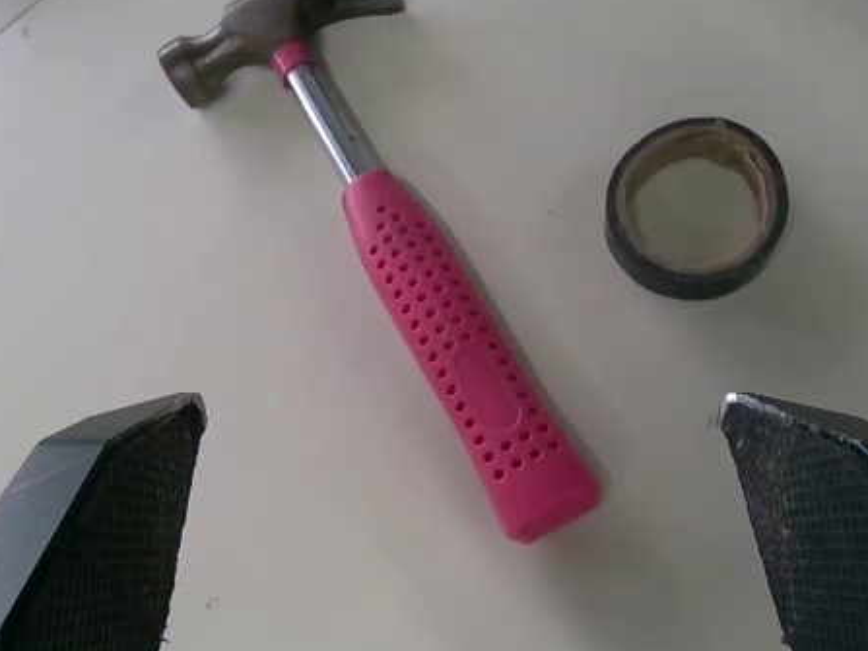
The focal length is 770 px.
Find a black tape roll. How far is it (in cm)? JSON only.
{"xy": [723, 142], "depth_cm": 18.2}
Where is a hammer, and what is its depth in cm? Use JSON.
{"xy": [540, 486], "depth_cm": 16.5}
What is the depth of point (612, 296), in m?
0.184
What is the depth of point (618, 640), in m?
0.161
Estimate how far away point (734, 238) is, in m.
0.181
